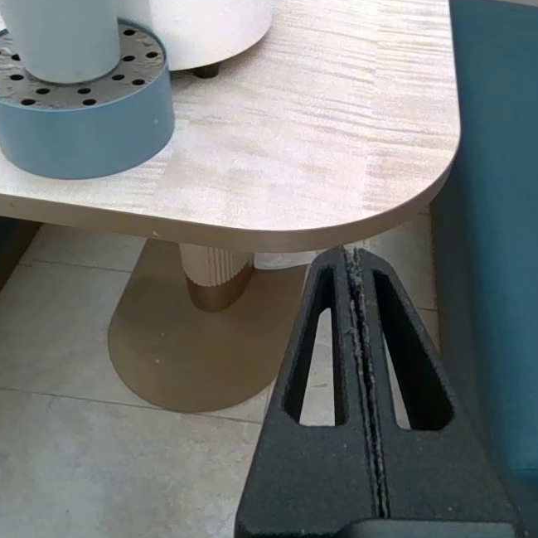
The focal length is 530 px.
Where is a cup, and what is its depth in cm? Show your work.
Location: (53, 30)
Edge pixels: (12, 36), (118, 36)
Apparent span = 118 − 12 = 106 px
True span ≈ 6.0 cm
Distance from the camera = focal length × true span / apparent span = 530 × 6.0 / 106 = 30.0 cm
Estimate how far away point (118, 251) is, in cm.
127.7
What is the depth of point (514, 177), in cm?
83.0
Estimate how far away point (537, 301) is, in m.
0.676
